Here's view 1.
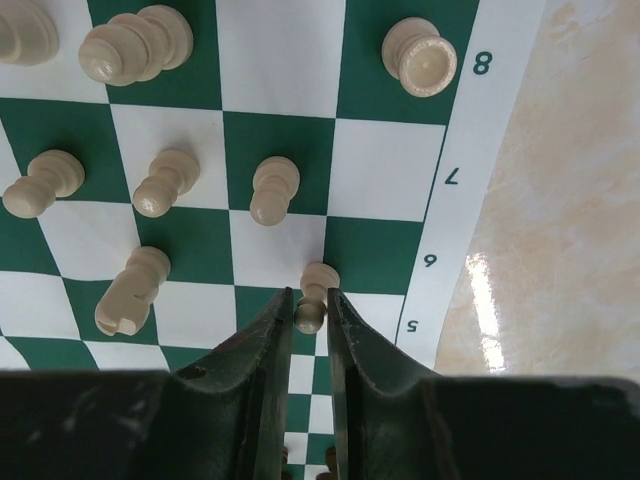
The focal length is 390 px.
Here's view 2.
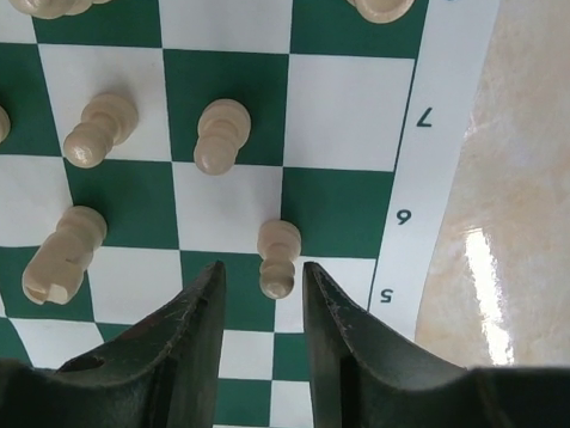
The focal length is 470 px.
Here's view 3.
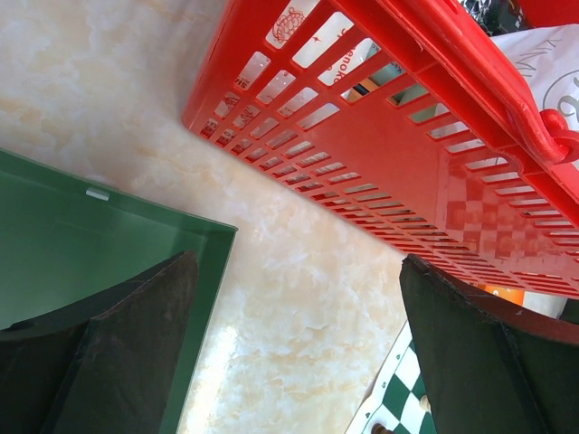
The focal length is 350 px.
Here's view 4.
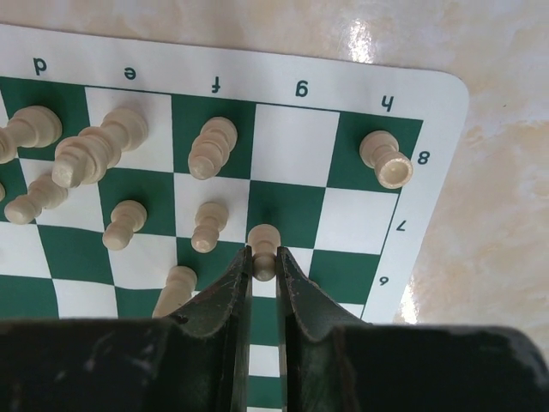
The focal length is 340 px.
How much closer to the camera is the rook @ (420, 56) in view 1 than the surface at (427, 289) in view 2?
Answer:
96mm
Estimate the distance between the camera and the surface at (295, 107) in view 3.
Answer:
approx. 210mm
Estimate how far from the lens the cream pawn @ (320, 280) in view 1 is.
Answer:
approx. 153mm
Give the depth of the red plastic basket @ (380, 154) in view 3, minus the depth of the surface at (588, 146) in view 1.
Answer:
85mm
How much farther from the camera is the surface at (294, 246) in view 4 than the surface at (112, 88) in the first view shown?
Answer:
57mm
